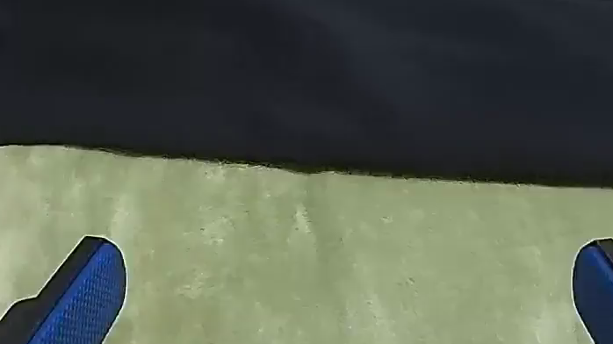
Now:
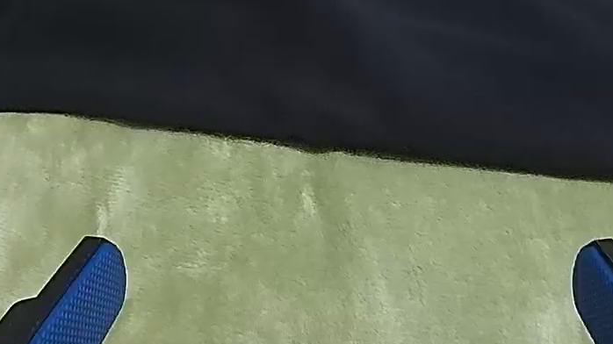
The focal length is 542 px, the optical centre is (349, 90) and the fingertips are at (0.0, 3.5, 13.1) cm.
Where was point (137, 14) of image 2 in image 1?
[129, 45]
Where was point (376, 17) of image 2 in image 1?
[360, 36]
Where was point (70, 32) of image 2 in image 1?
[65, 66]
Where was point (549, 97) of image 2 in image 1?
[535, 106]
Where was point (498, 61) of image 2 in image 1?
[482, 74]
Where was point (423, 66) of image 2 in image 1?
[408, 82]
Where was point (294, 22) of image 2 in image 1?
[280, 46]
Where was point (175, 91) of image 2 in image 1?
[168, 119]
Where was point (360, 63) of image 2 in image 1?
[346, 83]
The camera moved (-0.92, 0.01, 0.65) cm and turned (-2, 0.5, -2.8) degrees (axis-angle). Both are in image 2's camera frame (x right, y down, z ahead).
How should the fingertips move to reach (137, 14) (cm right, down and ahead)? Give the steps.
Match in image 1: (129, 45)
Lens distortion: too large to triangulate
Depth ≈ 30.6 cm
Right of the camera ≈ -12.8 cm
Down from the camera ≈ -4.6 cm
From the fingertips = (right, down, depth) − fingertips = (-12.8, -4.6, 30.6) − (0.0, 3.5, 13.1) = (-12.8, -8.1, 17.5) cm
Would closing now pinch that exact spot? no
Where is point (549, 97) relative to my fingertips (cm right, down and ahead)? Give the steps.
Match in image 1: (535, 106)
Lens distortion: too large to triangulate
Depth ≈ 29.1 cm
Right of the camera ≈ 11.2 cm
Down from the camera ≈ 0.4 cm
From the fingertips = (right, down, depth) − fingertips = (11.2, 0.4, 29.1) − (0.0, 3.5, 13.1) = (11.2, -3.1, 16.0) cm
Would closing now pinch that exact spot? no
